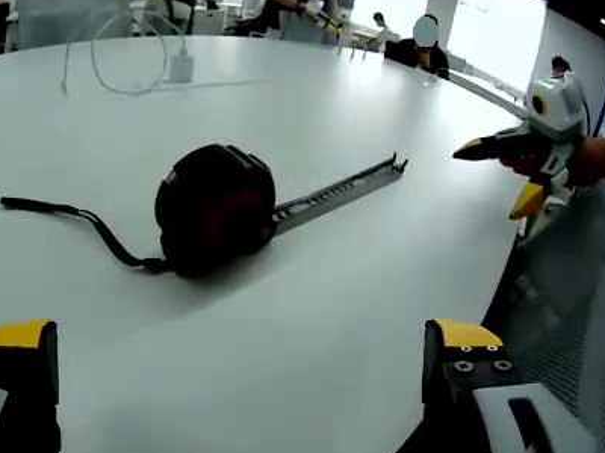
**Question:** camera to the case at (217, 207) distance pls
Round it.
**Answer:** 19 cm

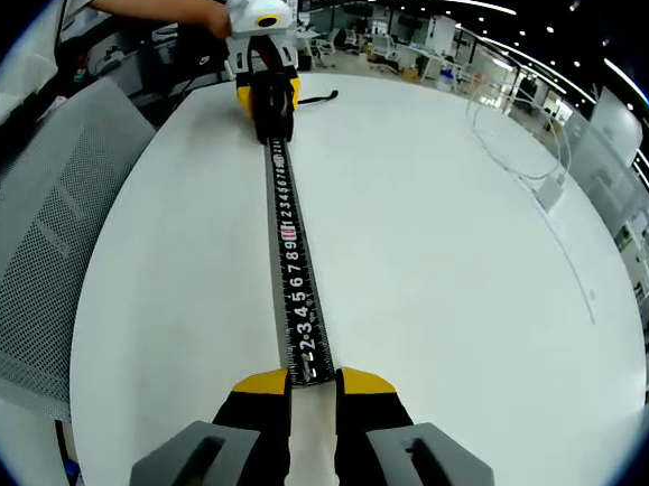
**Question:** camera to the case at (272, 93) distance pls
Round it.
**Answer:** 22 cm

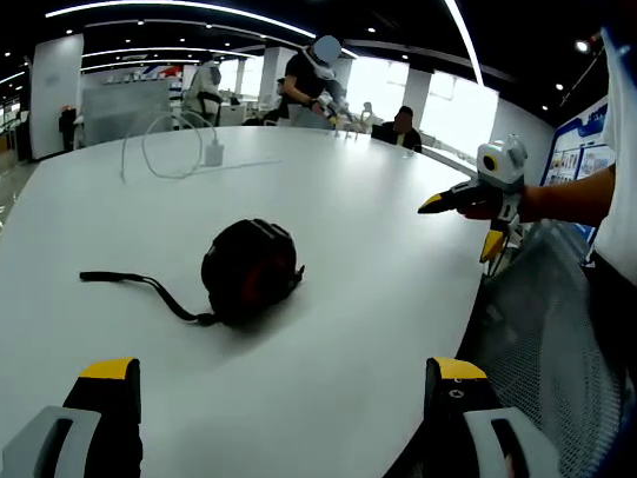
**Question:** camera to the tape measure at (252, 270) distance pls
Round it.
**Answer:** 18 cm

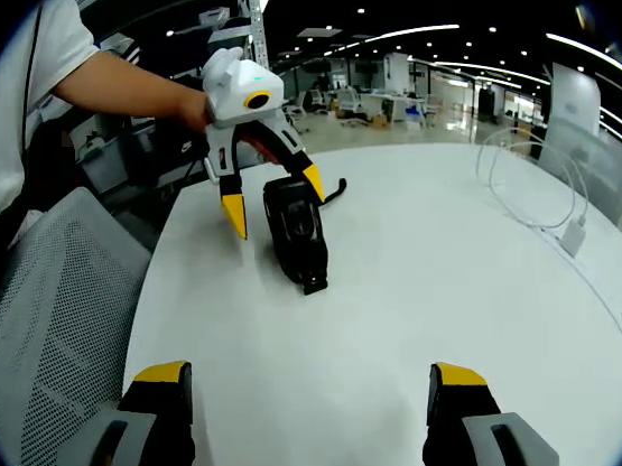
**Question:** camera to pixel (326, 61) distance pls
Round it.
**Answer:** 445 cm

